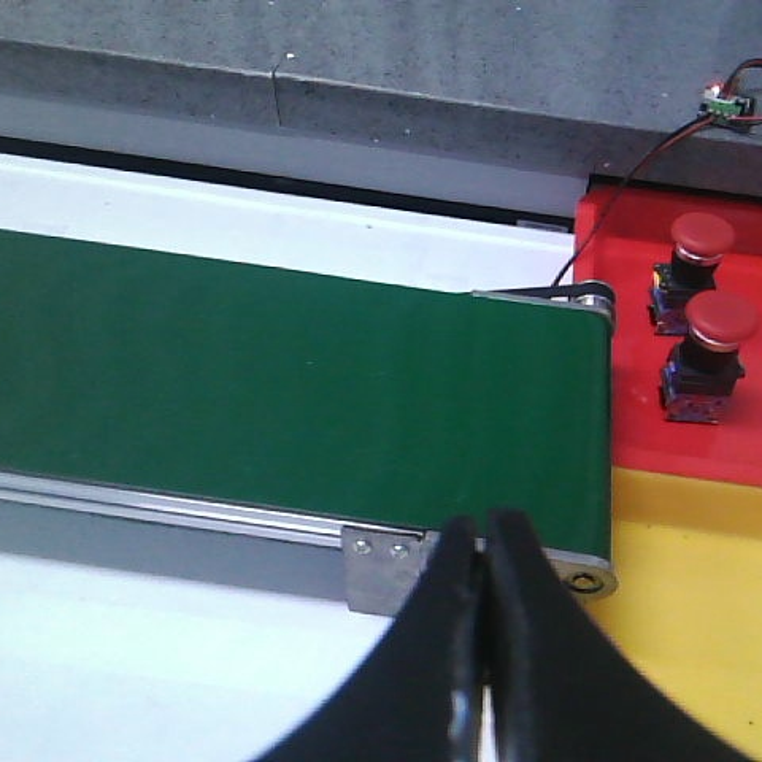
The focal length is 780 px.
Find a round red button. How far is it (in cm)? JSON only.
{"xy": [721, 316], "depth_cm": 41.4}
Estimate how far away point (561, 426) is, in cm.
36.4
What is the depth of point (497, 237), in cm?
57.6
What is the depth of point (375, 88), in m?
0.52
